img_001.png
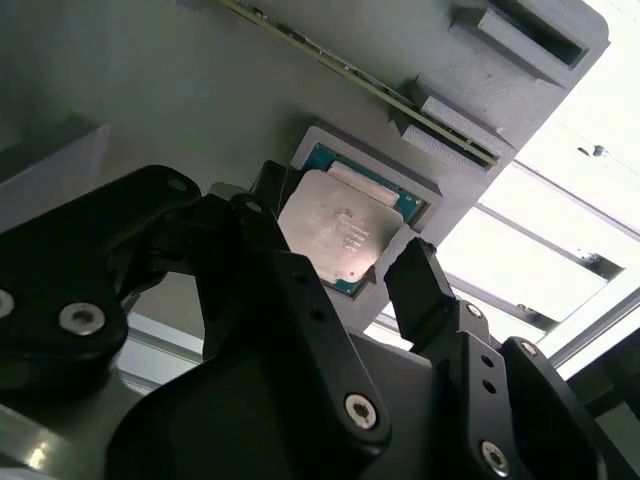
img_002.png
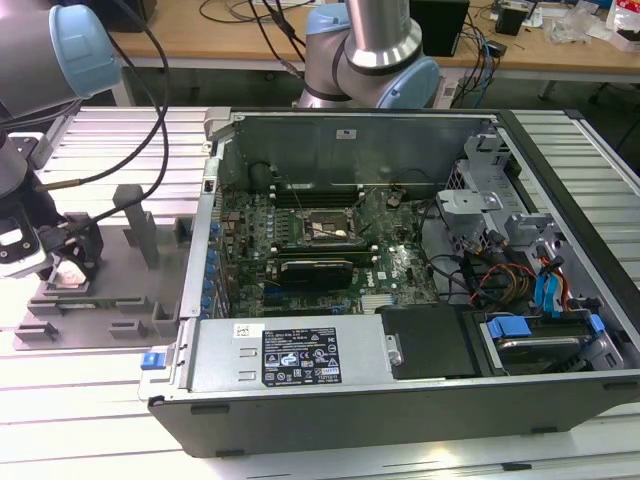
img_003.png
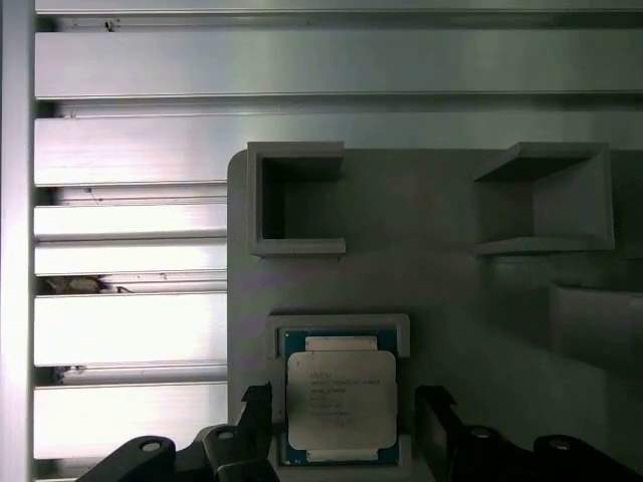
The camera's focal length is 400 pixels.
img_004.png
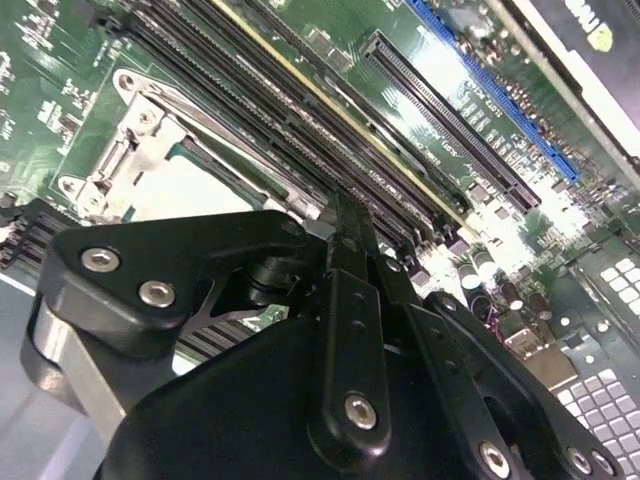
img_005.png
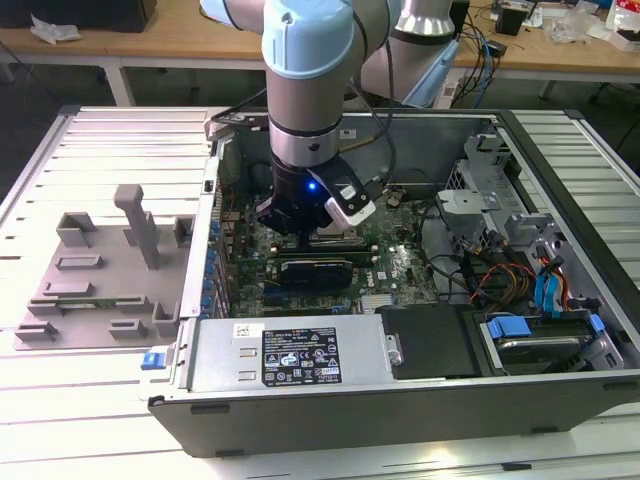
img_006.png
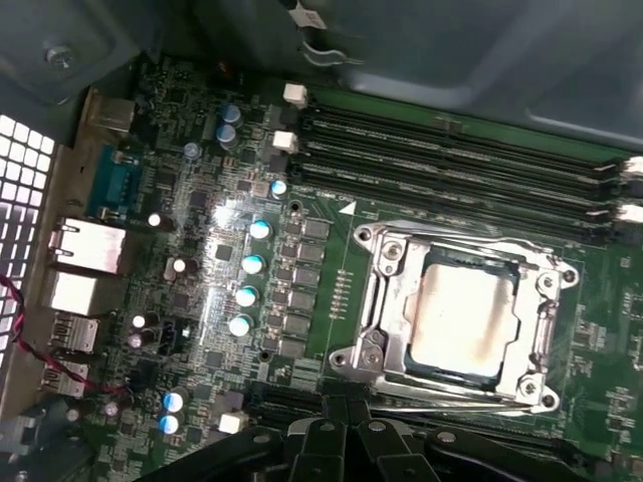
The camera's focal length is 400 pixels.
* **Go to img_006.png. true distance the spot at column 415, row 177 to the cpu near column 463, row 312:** 6.3 cm
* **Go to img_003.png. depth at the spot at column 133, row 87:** 17.9 cm
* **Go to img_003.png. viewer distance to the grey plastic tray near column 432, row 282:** 17.2 cm
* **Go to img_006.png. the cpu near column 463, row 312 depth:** 16.9 cm
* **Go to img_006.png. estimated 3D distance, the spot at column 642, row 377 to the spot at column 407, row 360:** 10.9 cm
